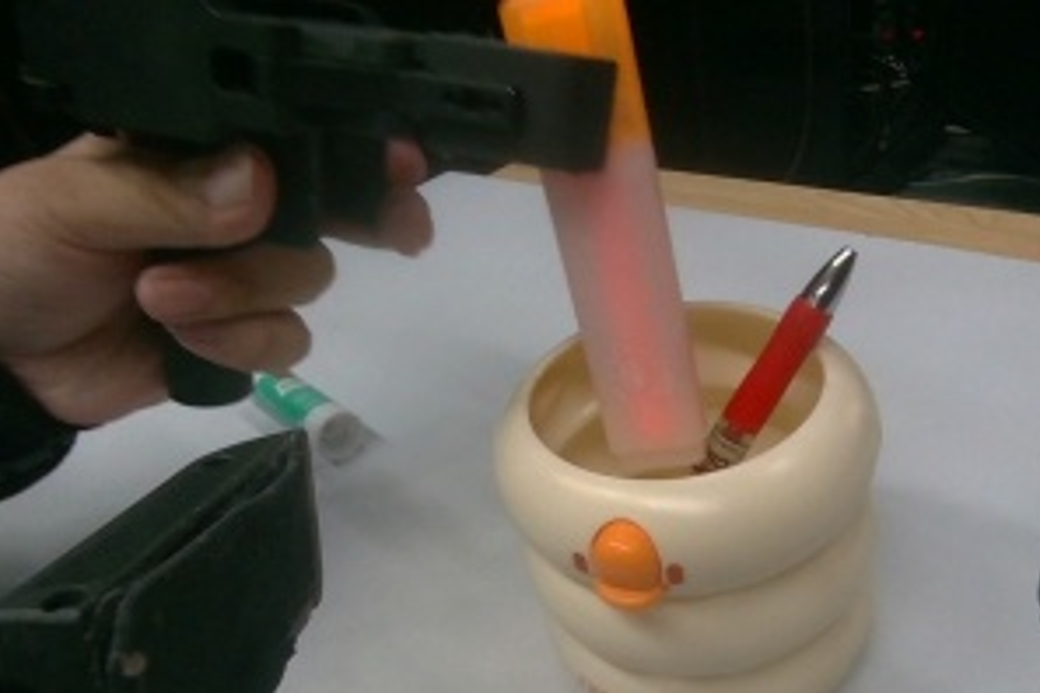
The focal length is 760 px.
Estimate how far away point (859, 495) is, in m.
0.186
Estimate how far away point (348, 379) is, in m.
0.428
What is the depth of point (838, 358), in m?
0.197
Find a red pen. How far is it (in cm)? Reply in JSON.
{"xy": [800, 327], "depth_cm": 19.4}
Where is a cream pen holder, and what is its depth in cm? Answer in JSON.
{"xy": [698, 568], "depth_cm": 16.9}
